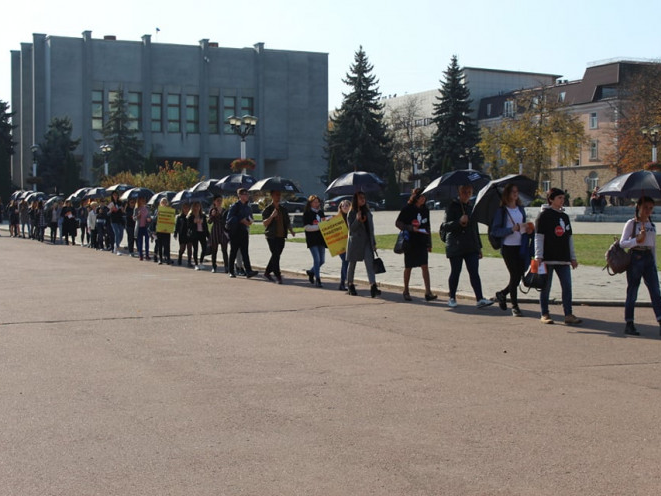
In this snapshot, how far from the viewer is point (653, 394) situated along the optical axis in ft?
24.6

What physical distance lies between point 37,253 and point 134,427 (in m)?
23.7

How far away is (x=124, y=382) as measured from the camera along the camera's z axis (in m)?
7.92

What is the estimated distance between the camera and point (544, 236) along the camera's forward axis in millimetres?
11931

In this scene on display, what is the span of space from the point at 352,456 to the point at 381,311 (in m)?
7.68

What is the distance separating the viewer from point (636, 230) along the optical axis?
36.8 ft

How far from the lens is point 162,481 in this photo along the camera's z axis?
201 inches

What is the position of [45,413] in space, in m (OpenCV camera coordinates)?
(-2.06, 1.20, 6.74)

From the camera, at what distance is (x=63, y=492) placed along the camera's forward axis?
4925 mm

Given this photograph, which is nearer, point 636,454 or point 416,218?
point 636,454

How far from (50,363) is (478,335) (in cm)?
484

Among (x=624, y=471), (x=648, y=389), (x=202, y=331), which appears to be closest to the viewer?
(x=624, y=471)

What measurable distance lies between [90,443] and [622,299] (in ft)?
33.1

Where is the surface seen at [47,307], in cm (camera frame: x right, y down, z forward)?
(-412, 87, 1354)

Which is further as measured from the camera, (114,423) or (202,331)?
(202,331)

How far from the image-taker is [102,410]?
6.84 meters

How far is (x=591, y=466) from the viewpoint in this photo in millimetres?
5429

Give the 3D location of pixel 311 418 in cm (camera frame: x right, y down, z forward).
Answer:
(-13, 121, 662)

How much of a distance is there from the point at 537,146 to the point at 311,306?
67917mm

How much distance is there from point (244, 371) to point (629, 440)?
3639 mm

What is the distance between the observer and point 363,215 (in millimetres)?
15455

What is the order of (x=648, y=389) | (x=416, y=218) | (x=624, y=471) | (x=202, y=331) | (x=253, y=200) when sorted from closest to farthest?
(x=624, y=471)
(x=648, y=389)
(x=202, y=331)
(x=416, y=218)
(x=253, y=200)

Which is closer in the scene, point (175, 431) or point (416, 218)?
point (175, 431)
